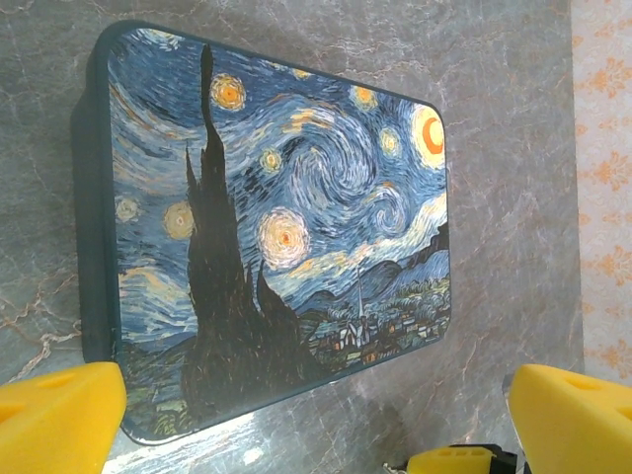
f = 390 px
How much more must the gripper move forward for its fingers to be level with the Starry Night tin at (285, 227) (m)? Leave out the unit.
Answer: 0.066
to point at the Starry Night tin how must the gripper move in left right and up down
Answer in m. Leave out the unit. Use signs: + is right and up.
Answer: -0.012, +0.011
